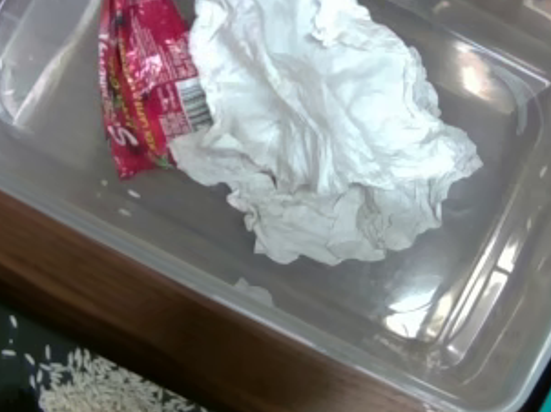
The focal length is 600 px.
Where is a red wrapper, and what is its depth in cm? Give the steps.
Pixel: (150, 86)
Edges: (98, 40), (182, 19)
Size in pixels = sqrt((182 - 98)**2 + (40 - 19)**2) = 87 px
True size ~ 4.3 cm
Distance from the camera = focal length * true size / size in pixels = 600 * 4.3 / 87 = 29.7 cm
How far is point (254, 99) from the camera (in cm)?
29.5
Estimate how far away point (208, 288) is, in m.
0.25
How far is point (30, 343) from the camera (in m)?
0.31
